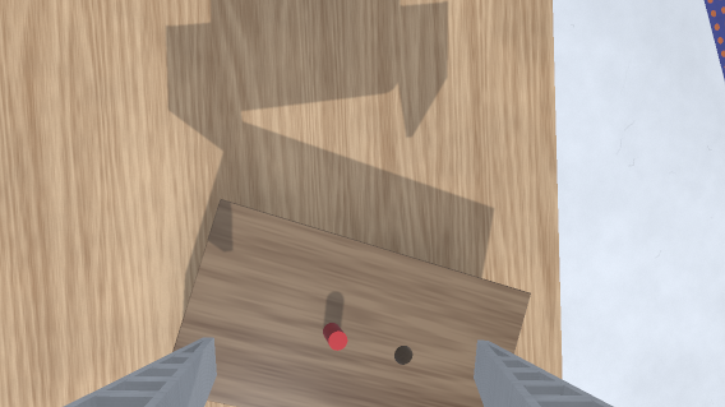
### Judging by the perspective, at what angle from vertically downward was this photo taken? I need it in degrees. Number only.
14

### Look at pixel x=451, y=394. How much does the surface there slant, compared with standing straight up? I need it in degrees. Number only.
90

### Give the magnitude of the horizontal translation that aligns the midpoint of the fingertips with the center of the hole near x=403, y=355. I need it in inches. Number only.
2

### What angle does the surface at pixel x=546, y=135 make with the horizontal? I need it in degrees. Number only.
0

